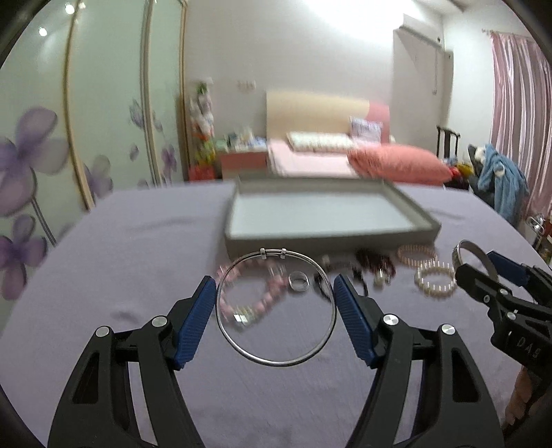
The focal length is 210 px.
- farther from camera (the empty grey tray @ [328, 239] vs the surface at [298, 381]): the empty grey tray @ [328, 239]
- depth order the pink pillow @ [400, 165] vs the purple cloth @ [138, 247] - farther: the pink pillow
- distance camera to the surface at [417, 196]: 17.5 in
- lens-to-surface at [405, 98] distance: 77.7 in
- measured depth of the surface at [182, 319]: 2.9 in
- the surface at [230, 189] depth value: 17.2 in
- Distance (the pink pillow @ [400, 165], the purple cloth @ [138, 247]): 54.5 in
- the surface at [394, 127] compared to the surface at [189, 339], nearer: the surface at [189, 339]
